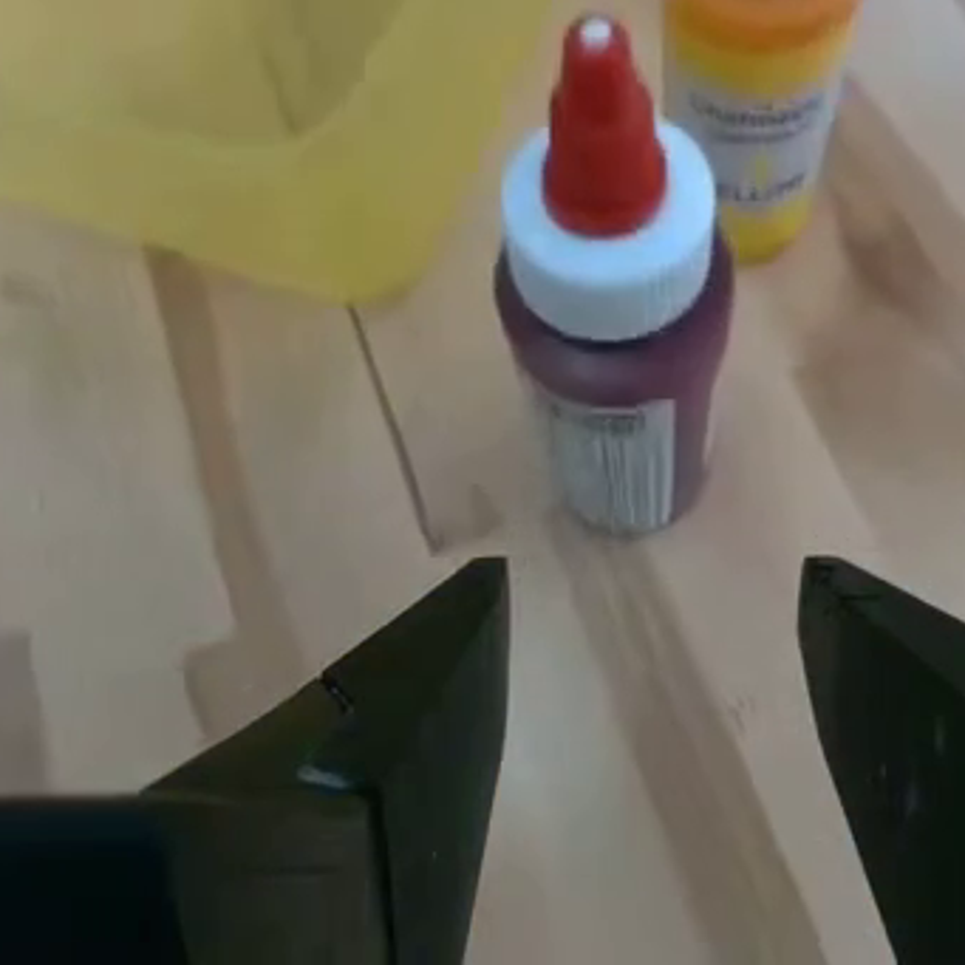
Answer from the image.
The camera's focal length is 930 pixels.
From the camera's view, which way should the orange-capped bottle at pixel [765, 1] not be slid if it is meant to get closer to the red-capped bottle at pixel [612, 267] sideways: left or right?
right
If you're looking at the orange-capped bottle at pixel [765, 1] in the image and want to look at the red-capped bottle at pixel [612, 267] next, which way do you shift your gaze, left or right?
left
